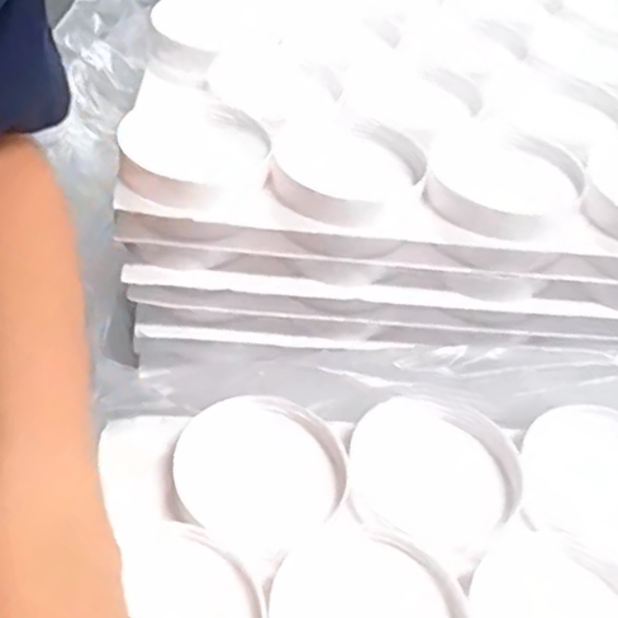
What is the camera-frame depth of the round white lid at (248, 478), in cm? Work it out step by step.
Opposite edges: (172, 478), (346, 478)
Real size across the view ≈ 7.9 cm
Size in the image = 346 - 172 = 174 px
Focal length ≈ 790 px
Depth = focal length · real size / size in the image = 790 · 7.9 / 174 = 35.9 cm
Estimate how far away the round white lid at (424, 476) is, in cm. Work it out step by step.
Opposite edges: (355, 425), (509, 518)
Real size across the view ≈ 8.3 cm
Size in the image = √((509 - 355)² + (518 - 425)²) = 180 px
Depth = focal length · real size / size in the image = 790 · 8.3 / 180 = 36.4 cm
